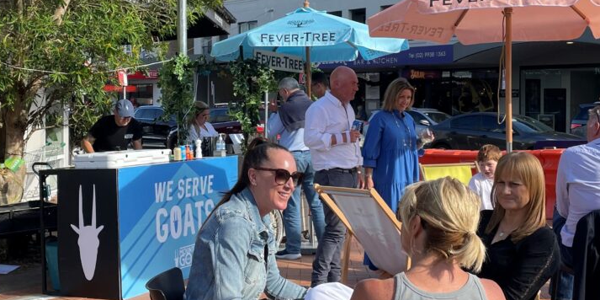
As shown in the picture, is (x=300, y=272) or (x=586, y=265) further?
(x=300, y=272)

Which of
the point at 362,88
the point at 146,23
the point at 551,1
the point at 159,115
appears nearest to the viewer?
the point at 551,1

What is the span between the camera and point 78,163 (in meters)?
6.07

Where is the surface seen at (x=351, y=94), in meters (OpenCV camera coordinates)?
(0.44, -0.47, 6.66)

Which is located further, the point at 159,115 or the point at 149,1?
the point at 159,115

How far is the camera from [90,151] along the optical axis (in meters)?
8.00

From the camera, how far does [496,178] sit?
4.13 metres

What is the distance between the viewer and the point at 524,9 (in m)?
7.19

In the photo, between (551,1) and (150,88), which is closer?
(551,1)

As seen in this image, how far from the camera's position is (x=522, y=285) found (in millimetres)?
3729

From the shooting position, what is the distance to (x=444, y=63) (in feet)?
97.1

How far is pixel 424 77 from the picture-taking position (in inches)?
1267

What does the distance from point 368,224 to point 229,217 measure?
1.87 m

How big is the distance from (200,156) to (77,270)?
5.31 feet

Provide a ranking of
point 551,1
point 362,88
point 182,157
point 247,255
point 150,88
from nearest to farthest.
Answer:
point 247,255 → point 551,1 → point 182,157 → point 362,88 → point 150,88

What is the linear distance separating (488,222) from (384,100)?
6.82ft

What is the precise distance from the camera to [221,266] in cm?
294

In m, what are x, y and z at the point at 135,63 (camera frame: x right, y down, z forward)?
(-1.84, -0.97, 8.54)

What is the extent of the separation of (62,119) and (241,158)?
4.79 metres

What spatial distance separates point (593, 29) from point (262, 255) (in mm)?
4447

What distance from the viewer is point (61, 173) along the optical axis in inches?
241

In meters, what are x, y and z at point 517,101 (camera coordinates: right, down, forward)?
(8.47, -1.90, 30.87)

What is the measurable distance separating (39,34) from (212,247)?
5060mm
